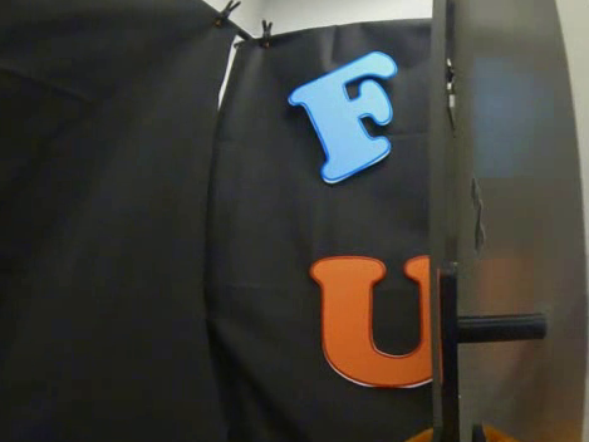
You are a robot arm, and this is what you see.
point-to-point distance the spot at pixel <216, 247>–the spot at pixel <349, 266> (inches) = 11.9
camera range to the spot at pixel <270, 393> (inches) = 30.9
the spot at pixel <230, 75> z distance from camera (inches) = 39.1
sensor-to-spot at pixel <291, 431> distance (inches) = 29.8
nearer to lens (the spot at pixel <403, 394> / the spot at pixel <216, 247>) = spot at pixel <403, 394>
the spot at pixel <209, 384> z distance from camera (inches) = 32.4
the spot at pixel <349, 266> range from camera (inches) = 30.5
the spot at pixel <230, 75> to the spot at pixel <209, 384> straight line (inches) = 32.4
